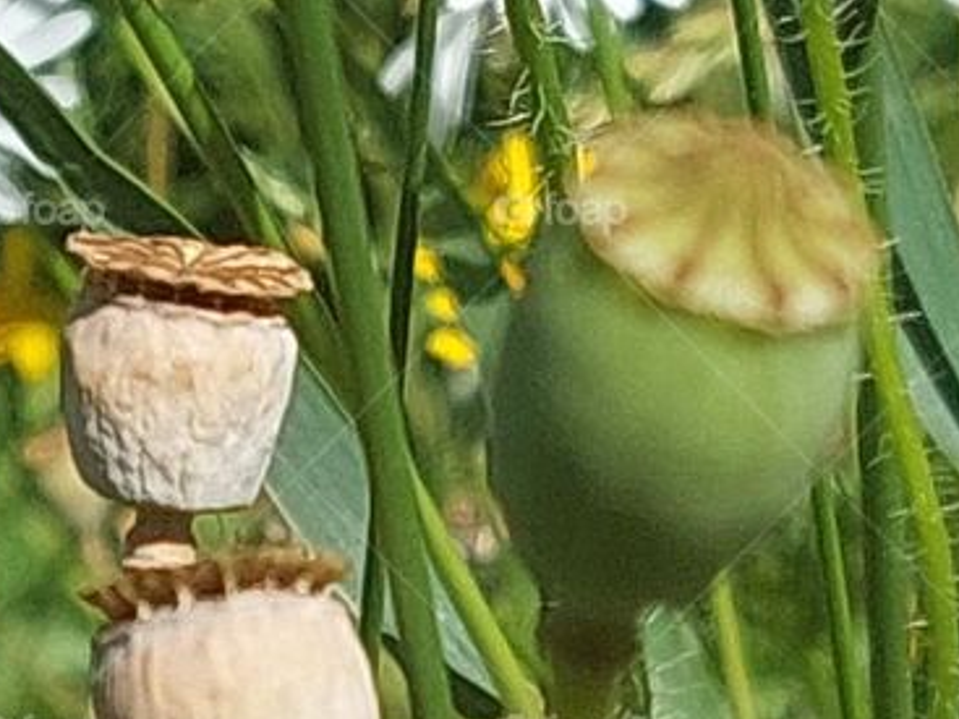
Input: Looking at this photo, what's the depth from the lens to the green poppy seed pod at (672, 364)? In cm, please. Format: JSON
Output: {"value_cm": 21.6}
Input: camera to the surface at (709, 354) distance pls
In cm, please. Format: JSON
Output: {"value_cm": 21.6}
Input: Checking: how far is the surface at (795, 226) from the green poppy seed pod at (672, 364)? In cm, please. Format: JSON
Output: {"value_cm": 0.8}
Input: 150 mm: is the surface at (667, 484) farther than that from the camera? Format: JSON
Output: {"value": true}
